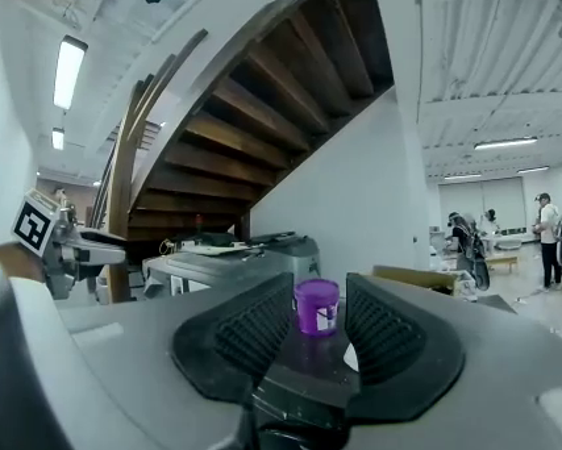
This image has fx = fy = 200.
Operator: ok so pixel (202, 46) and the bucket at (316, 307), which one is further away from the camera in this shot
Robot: pixel (202, 46)
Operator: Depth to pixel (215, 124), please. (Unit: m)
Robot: 1.181
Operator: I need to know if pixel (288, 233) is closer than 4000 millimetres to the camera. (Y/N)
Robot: Y.
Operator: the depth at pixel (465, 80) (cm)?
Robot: 108.0
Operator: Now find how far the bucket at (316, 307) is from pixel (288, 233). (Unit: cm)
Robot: 116.6
